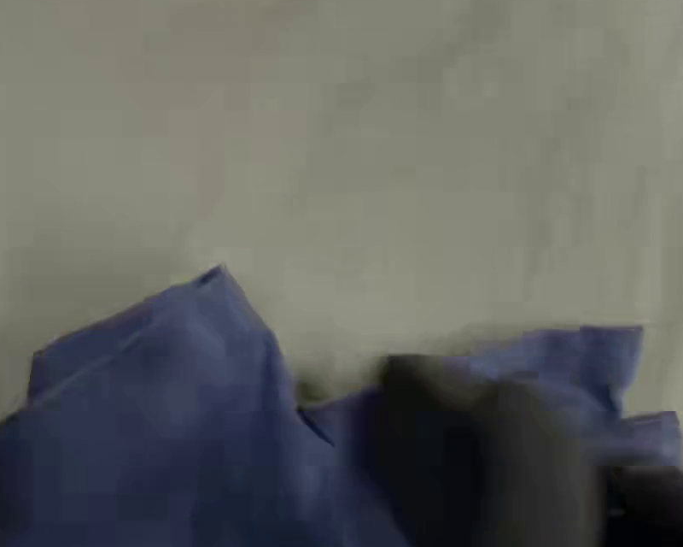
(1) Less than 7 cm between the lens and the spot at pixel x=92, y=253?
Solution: no
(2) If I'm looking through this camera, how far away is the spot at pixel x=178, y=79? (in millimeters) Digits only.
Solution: 151
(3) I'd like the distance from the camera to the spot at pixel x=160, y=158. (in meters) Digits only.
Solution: 0.144
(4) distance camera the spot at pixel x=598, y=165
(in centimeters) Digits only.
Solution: 20.0
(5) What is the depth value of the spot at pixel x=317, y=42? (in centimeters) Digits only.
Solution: 17.1
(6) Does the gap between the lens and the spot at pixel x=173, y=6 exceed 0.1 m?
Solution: yes
